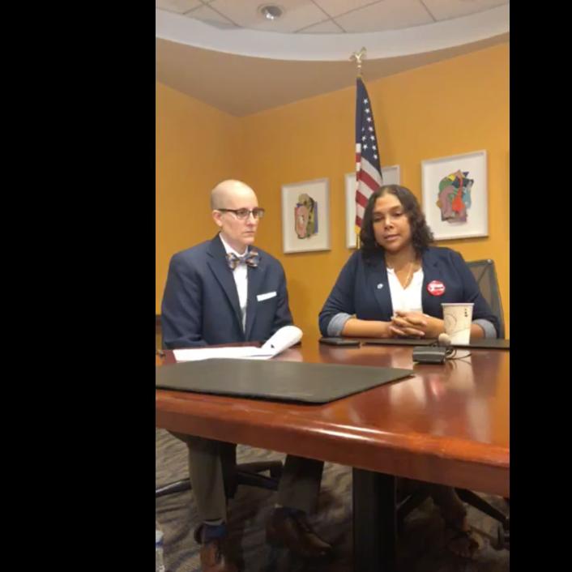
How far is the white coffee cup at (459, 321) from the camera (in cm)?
126.4
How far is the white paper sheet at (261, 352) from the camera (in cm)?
121.6
